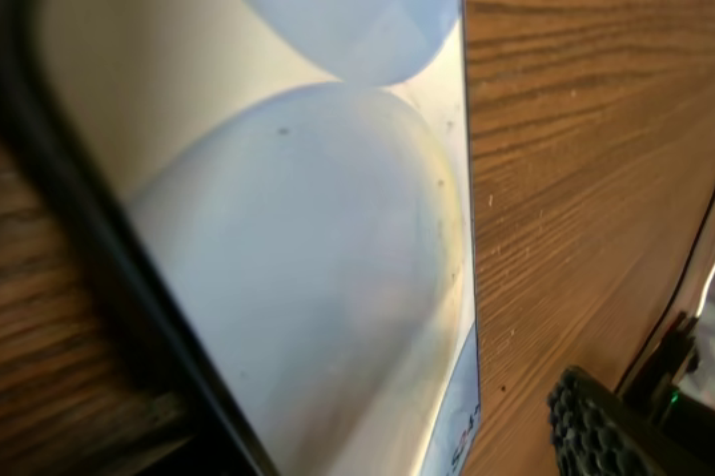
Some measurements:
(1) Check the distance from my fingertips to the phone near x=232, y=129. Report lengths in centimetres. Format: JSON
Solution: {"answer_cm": 6.4}
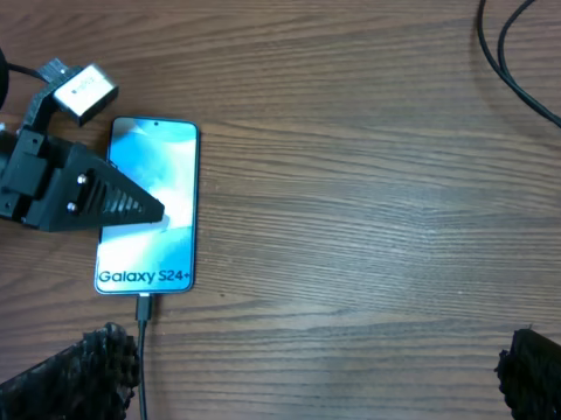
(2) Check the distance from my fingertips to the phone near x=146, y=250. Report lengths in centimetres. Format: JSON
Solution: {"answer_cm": 28.0}
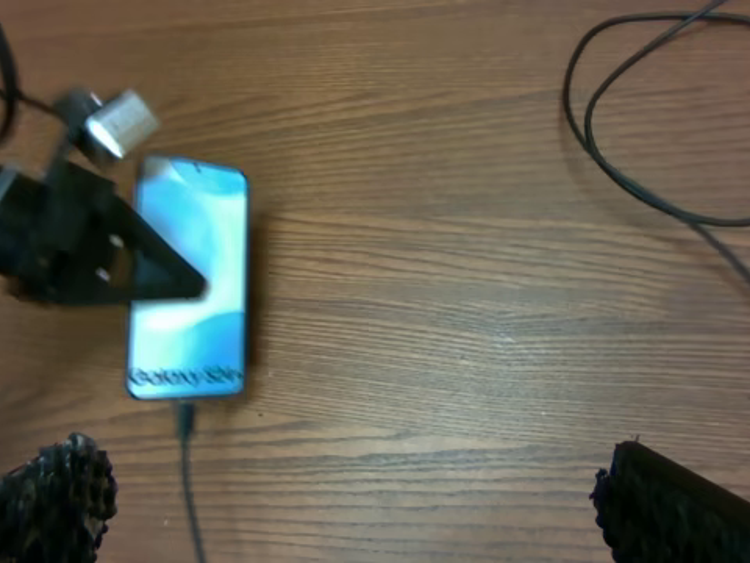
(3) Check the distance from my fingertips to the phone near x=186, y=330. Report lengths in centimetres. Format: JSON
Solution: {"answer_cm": 25.5}
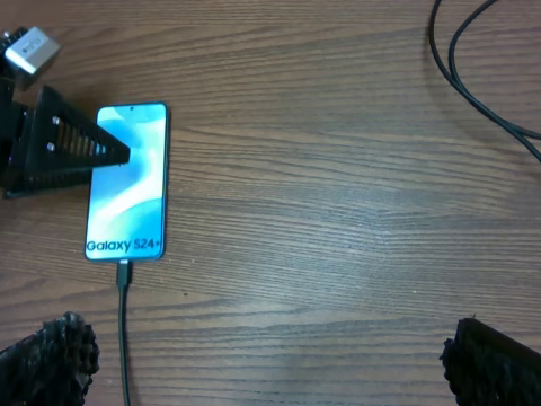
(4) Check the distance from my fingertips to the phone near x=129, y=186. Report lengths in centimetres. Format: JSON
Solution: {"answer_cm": 30.1}
